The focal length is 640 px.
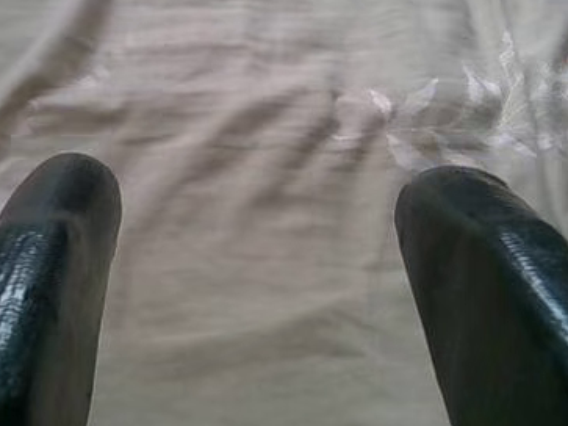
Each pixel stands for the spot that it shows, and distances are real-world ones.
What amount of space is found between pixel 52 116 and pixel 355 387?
22.9 centimetres

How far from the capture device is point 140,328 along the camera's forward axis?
12.82 inches

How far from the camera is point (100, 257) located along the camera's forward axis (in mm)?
90

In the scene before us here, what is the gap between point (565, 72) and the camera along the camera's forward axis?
0.485m

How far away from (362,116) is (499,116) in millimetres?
100

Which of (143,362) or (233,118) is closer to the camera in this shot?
(143,362)

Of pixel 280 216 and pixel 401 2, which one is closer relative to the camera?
pixel 280 216

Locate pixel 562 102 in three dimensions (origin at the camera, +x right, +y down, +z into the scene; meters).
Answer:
(0.197, -0.080, 0.469)

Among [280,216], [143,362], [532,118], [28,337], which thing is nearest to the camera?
[28,337]

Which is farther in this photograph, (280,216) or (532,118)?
(532,118)

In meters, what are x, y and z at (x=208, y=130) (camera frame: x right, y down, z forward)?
(-0.047, -0.050, 0.386)

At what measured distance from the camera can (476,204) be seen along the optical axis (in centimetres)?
8.6

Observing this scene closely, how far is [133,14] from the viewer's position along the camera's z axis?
0.414m

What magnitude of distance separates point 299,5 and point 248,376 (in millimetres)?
266

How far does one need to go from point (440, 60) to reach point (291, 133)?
0.443 ft

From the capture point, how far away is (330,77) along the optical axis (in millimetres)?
428

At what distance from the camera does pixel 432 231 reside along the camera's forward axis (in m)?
0.093

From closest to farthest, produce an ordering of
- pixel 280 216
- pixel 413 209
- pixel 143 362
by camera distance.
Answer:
pixel 413 209, pixel 143 362, pixel 280 216

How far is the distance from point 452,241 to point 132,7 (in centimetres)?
38.2

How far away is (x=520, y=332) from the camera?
0.228 ft

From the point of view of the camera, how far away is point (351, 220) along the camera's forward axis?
1.261ft

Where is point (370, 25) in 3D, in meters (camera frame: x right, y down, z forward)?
(0.062, -0.136, 0.460)

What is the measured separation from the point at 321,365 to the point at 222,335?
0.054 m
